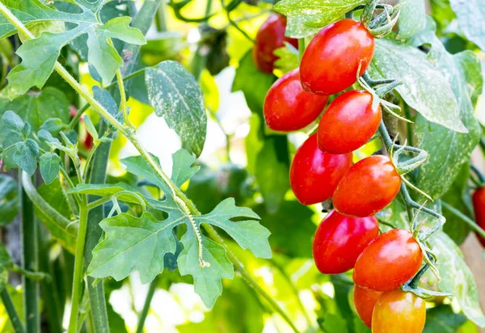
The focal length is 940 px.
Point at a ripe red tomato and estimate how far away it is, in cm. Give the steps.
Location: (336, 57)
Endpoints: (305, 90), (364, 27)
Size in the image = sqrt((364 - 305)^2 + (90 - 27)^2) = 86 px
True size: about 3.8 cm
Distance from the camera = focal length * true size / size in the image = 940 * 3.8 / 86 = 41.5 cm
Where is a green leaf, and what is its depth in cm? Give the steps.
Location: (442, 136)
Endpoints: (437, 197), (461, 52)
Size in the image = sqrt((461 - 437)^2 + (197 - 52)^2) = 147 px
True size: about 8.2 cm
Distance from the camera = focal length * true size / size in the image = 940 * 8.2 / 147 = 52.4 cm
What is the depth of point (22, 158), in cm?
42.5
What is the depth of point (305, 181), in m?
0.47
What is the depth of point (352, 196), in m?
0.42
